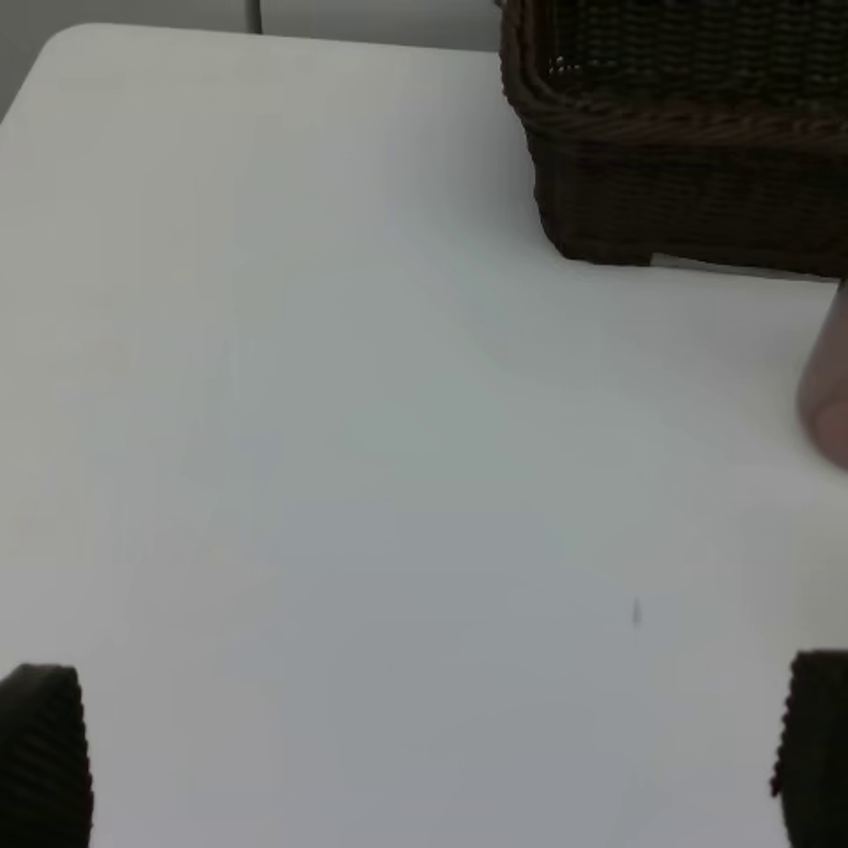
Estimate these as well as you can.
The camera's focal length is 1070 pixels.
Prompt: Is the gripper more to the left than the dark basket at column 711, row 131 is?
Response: Yes

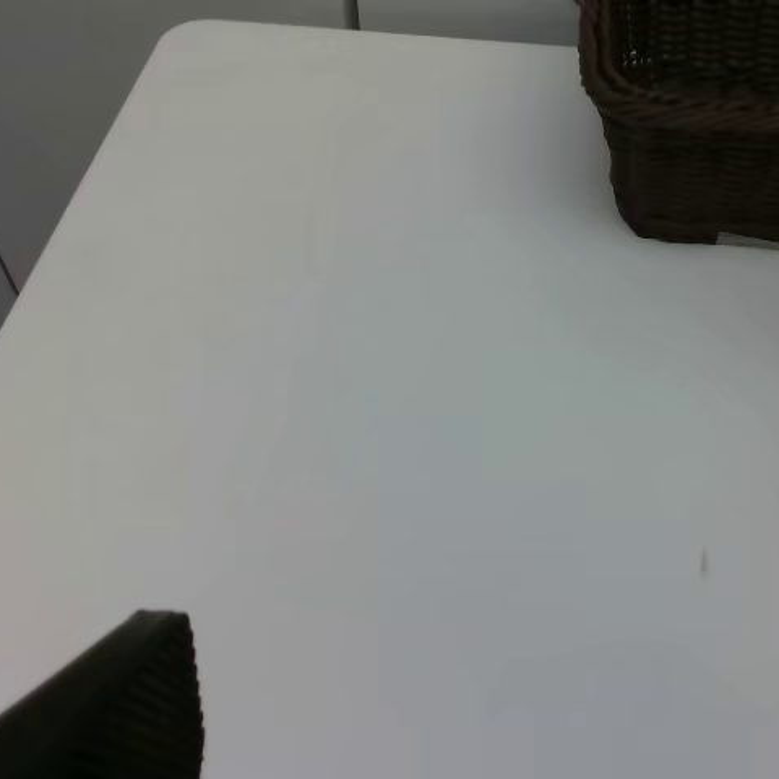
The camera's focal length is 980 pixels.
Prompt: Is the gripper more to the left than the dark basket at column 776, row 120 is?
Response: Yes

